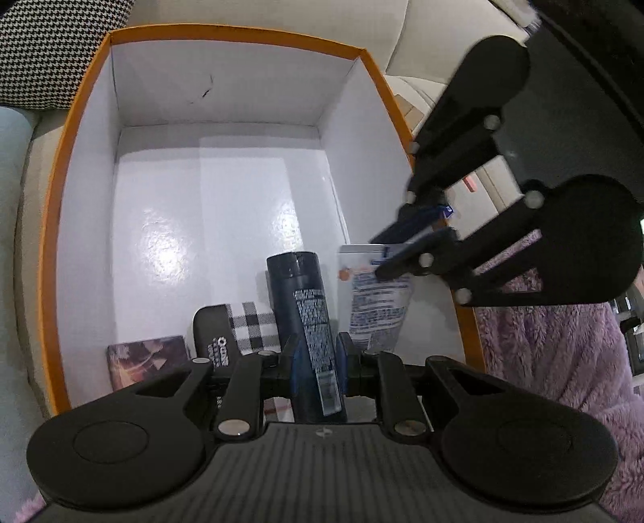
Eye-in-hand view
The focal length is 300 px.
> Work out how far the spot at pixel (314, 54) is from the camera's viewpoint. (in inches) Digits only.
7.9
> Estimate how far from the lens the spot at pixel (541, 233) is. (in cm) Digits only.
9.8
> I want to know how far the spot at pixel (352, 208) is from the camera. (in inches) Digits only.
10.3
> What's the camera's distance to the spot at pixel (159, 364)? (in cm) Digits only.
16.5
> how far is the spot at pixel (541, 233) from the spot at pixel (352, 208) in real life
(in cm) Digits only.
17.9
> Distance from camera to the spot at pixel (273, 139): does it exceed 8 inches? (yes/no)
Yes
